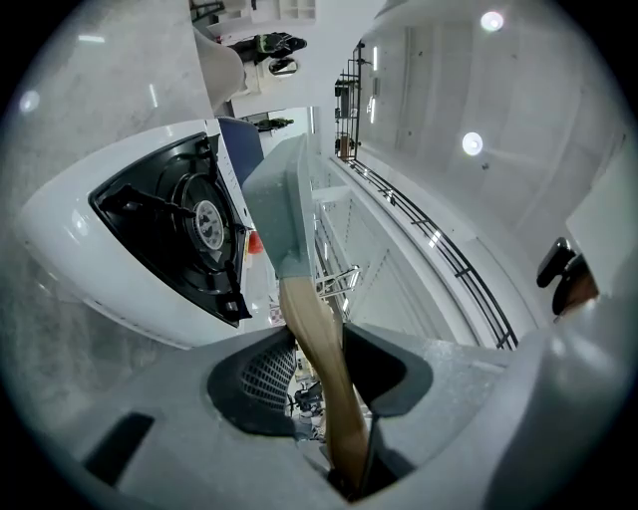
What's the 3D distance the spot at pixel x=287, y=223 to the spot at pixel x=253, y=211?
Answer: ~0.022 meters
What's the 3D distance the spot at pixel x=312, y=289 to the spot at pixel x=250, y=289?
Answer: ~0.448 meters
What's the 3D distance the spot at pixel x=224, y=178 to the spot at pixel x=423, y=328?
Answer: ~2.700 meters
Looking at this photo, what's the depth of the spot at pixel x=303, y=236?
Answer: ~0.097 meters
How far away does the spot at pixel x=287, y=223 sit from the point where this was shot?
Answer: ~0.093 meters
